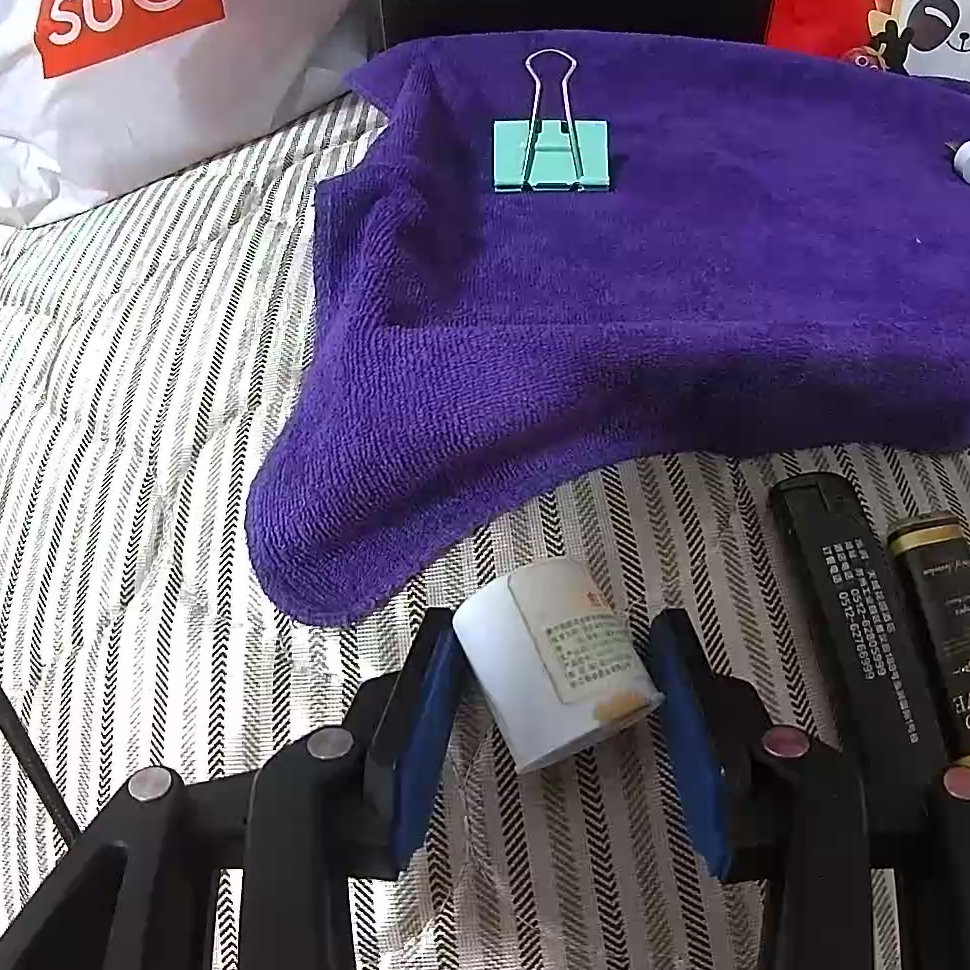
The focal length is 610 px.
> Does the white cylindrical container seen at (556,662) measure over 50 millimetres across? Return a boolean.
False
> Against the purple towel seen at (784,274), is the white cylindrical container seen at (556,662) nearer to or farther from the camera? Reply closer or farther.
Closer
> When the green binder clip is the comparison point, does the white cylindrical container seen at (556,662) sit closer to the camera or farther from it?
Closer
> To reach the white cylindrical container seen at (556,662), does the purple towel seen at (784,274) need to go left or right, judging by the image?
Left
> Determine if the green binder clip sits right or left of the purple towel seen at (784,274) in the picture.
Left
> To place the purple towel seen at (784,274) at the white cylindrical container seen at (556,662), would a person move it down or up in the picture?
Down
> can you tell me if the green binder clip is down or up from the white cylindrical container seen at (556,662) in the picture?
Up
